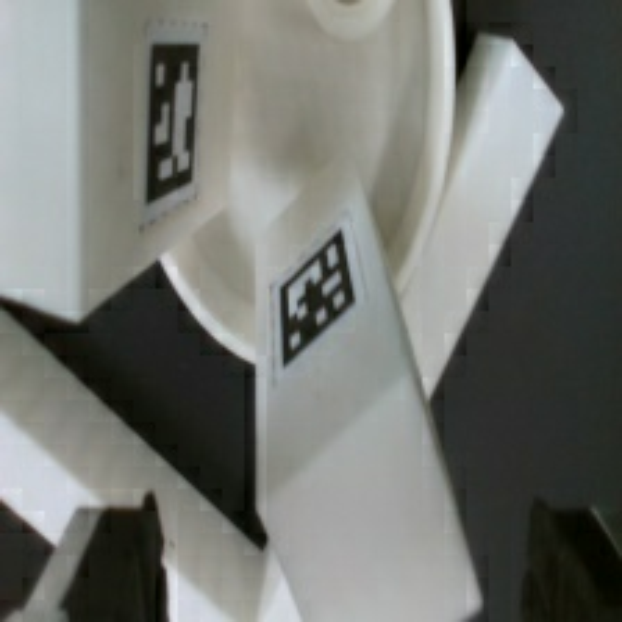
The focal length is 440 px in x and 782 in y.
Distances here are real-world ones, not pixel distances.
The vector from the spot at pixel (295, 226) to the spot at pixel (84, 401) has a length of 0.11 metres.
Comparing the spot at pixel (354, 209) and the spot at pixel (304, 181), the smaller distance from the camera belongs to the spot at pixel (354, 209).
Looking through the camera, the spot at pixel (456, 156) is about 0.14 metres away.
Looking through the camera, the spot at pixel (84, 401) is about 0.18 metres away.
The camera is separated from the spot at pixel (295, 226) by 0.13 metres.
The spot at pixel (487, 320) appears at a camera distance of 0.18 metres.
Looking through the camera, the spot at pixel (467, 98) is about 0.15 metres away.
